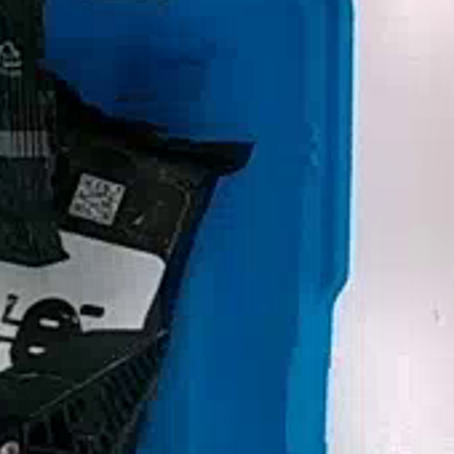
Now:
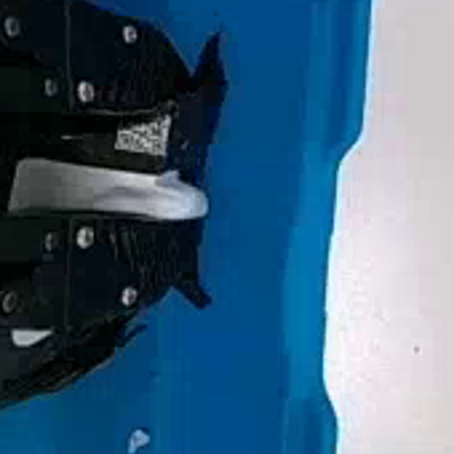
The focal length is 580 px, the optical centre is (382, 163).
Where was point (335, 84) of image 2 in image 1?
[325, 240]
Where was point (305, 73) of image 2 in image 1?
[300, 232]
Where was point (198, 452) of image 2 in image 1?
out of view
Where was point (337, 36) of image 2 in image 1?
[326, 200]
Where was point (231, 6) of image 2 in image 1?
[245, 174]
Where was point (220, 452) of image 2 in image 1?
out of view
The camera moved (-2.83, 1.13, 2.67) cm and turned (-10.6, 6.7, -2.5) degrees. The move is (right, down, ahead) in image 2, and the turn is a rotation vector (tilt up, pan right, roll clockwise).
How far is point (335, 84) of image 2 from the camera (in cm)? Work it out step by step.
Same point in image 1: (325, 240)
Lens distortion: small
Corrected for the turn = (325, 240) rotated by (10.6, -6.7, 2.5) degrees = (255, 128)
Shift in x = 255 - 335 = -80 px
Pixels from centre = 255 - 382 = -127 px
Depth = (focal length * move right - pixels from centre * move ahead) / shift = (580 * (-2.83) - (-127) * 2.67) / (-80) = (-1641.4 - (-339.09)) / (-80) = -1302.31 / (-80) = 16.3 cm
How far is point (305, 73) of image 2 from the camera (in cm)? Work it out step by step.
Same point in image 1: (300, 232)
Lens distortion: small
Corrected for the turn = (300, 232) rotated by (10.6, -6.7, 2.5) degrees = (229, 119)
Shift in x = 229 - 305 = -76 px
Pixels from centre = 229 - 382 = -153 px
Depth = (focal length * move right - pixels from centre * move ahead) / shift = (580 * (-2.83) - (-153) * 2.67) / (-76) = (-1641.4 - (-408.51)) / (-76) = -1232.89 / (-76) = 16.2 cm
